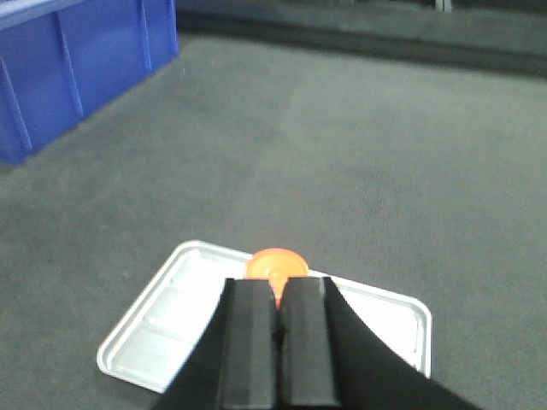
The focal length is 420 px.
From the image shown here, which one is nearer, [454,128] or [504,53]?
[454,128]

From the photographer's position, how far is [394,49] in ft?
2.870

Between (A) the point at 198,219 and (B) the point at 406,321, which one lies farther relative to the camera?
(A) the point at 198,219

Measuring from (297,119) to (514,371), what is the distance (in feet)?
1.439

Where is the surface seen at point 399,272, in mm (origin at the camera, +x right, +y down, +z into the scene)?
(119, 77, 403)

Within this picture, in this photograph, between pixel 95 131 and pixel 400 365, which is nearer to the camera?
pixel 400 365

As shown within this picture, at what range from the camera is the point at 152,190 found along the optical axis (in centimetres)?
48.9

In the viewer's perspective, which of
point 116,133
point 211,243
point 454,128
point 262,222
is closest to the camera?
point 211,243

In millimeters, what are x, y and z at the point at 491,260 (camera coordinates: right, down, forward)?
(213, 68, 419)

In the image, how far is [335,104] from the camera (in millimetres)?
700

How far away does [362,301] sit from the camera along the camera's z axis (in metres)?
0.368

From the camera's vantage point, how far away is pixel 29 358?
31.6cm

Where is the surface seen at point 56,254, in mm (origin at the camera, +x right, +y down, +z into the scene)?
(-205, 60, 403)

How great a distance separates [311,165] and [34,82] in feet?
1.142

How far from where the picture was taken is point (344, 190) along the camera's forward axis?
506 mm

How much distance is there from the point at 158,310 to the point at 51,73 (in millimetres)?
350

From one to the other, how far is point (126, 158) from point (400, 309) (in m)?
0.373

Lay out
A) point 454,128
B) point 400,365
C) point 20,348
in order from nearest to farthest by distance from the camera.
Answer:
point 400,365 → point 20,348 → point 454,128

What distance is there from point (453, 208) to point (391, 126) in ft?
0.656

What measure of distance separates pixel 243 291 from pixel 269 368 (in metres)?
0.026

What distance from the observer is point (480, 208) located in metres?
0.485

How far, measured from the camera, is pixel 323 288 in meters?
0.102

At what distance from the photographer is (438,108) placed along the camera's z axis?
70.0 centimetres
